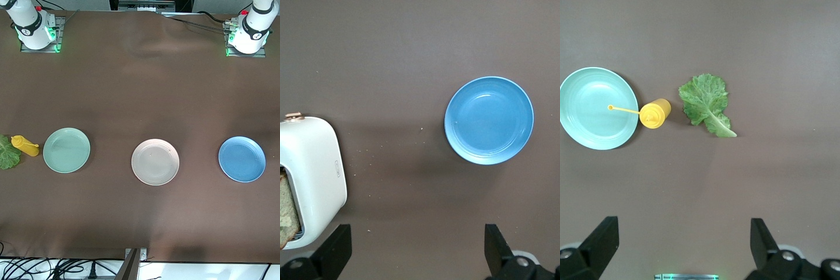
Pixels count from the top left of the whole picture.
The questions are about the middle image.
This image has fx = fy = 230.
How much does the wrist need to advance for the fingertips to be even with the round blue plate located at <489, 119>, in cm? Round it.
36

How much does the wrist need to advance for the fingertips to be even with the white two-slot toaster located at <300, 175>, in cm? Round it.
21

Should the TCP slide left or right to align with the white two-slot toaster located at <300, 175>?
left

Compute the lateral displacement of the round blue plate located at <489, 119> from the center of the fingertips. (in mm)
right 138

